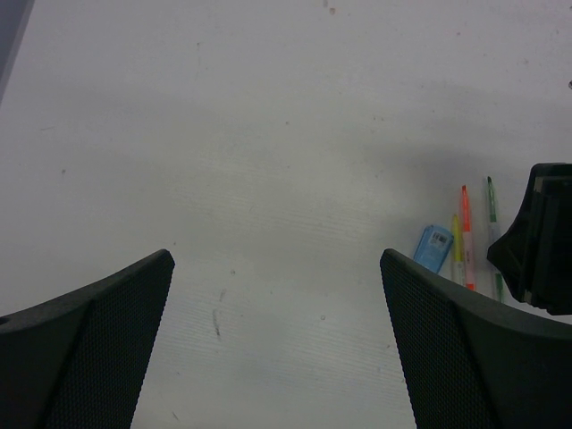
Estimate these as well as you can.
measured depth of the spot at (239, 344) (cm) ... 32
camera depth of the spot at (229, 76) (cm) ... 35
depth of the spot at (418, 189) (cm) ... 34
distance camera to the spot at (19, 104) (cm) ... 34
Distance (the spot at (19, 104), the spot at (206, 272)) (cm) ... 25
